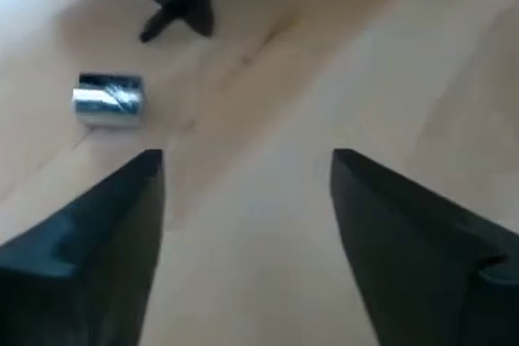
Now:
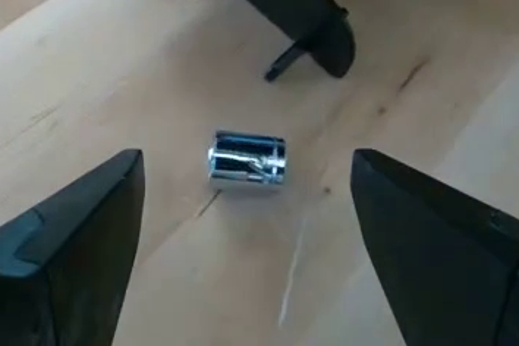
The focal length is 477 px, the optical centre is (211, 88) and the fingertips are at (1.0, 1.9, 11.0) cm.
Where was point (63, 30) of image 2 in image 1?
out of view
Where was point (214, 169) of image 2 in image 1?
[80, 102]
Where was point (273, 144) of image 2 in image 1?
[129, 80]
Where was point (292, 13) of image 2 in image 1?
out of view
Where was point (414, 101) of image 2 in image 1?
[276, 54]
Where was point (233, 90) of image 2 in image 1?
[112, 50]
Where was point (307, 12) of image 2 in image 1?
out of view
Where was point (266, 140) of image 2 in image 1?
[123, 77]
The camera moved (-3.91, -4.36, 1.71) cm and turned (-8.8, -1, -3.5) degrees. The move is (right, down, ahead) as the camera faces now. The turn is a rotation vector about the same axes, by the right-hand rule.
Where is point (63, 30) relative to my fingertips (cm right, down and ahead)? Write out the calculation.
In image 1: out of view, so can't triangulate
Depth by eye ≈ 15.9 cm
Right of the camera = (x − centre x) × depth / focal length = (63 − 211) × 15.9 / 477 = -4.9 cm
Down from the camera = (y − centre y) × depth / focal length = (30 − 88) × 15.9 / 477 = -1.9 cm
From the fingertips = (right, down, depth) − fingertips = (-4.9, -1.9, 15.9) − (1.0, 1.9, 11.0) = (-5.9, -3.8, 4.9) cm
Would closing now pinch that exact spot? no
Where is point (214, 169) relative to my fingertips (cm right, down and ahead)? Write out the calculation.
In image 1: (80, 102)
Lens distortion: small
Without the rotation = (80, 102) rotated by (8.8, 1, 3.5) degrees = (89, 21)
Shift in y = 21 − 169 = -148 px
Pixels from centre = 21 − 88 = -67 px
Depth = (focal length × move down − pixels from centre × move ahead) / shift = (477 × (-4.36) − (-67) × 1.71) / (-148) = (-2079.72 − (-114.57)) / (-148) = -1965.15 / (-148) = 13.3 cm
Right of the camera = (x − centre x) × depth / focal length = (214 − 211) × 13.3 / 477 = 0.1 cm
Down from the camera = (y − centre y) × depth / focal length = (169 − 88) × 13.3 / 477 = 2.3 cm
From the fingertips = (right, down, depth) − fingertips = (0.1, 2.3, 13.3) − (1.0, 1.9, 11.0) = (-0.9, 0.4, 2.3) cm
Would closing now pinch that exact spot? no
